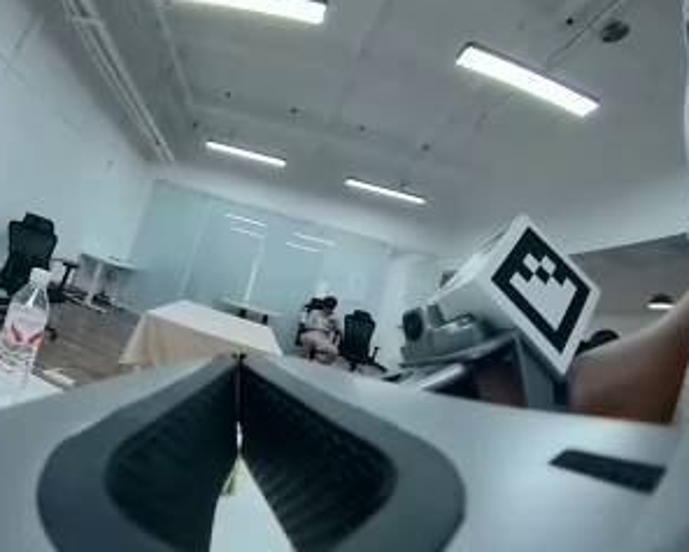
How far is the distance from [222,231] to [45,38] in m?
3.722

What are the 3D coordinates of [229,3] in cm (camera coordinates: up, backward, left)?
(172.9, -171.6, 64.3)

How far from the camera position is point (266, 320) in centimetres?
516.9

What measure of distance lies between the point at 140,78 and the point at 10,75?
2.152 metres

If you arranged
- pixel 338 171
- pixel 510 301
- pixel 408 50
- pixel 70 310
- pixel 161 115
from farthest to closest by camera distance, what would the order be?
pixel 338 171 → pixel 161 115 → pixel 70 310 → pixel 408 50 → pixel 510 301

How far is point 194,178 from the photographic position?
16.661ft

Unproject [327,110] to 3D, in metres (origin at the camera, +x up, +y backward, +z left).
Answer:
(2.245, -4.536, 0.152)

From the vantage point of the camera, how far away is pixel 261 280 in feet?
17.668

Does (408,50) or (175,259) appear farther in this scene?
(175,259)

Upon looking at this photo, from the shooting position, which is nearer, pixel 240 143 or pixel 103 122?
pixel 103 122

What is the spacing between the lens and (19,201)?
2.245 meters

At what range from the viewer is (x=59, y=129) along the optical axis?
8.052 feet

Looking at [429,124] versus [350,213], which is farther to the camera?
[350,213]

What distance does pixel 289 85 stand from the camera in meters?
4.005

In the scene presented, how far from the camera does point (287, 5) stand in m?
1.745

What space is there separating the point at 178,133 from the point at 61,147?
103.68 inches

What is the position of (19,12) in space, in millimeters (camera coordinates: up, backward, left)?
(1923, -1382, 2376)

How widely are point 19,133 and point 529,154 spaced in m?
6.113

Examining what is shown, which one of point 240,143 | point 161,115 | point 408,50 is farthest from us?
point 240,143

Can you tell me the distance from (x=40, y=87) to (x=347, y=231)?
4760 mm

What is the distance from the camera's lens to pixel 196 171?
16.706 ft

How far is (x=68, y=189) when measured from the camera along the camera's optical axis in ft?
9.737

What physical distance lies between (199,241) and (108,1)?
362.9cm
